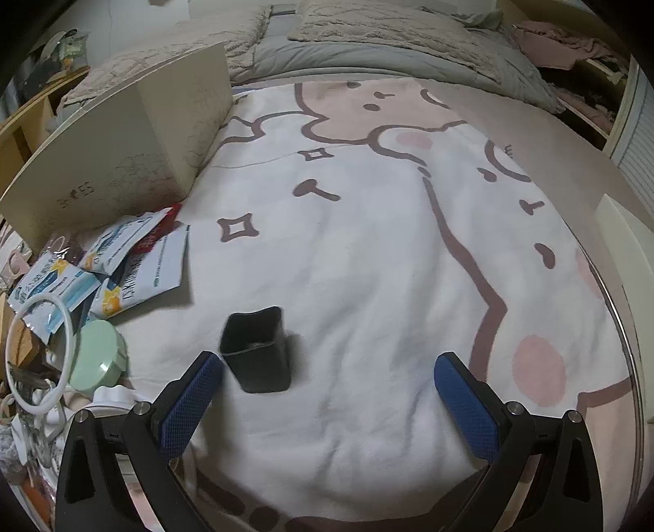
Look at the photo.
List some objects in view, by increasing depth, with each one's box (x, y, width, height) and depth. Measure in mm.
black square cup: [219, 307, 72, 86]; 107 mm
blue white snack packet: [90, 225, 98, 94]; 118 mm
red packet: [130, 203, 52, 51]; 152 mm

